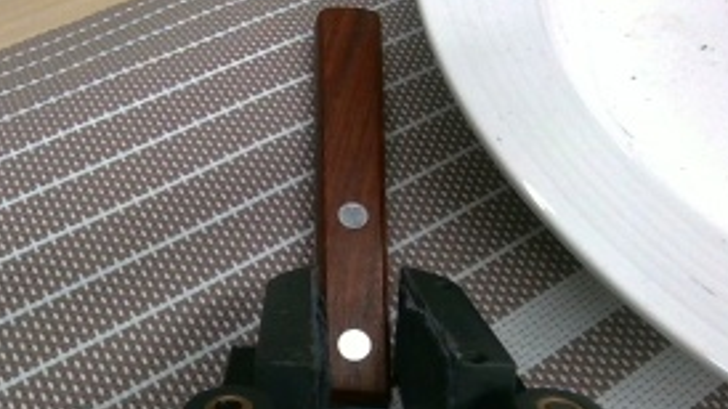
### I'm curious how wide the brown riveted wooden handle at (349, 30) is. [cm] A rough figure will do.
Around 1 cm, I'd say.

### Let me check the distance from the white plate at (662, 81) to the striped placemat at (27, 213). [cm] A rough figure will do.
Roughly 15 cm in a straight line.

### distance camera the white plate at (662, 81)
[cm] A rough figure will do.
14 cm from the camera.

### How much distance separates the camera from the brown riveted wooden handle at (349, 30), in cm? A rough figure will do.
12 cm, roughly.

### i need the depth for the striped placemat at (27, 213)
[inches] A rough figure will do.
I'd estimate 5 in.

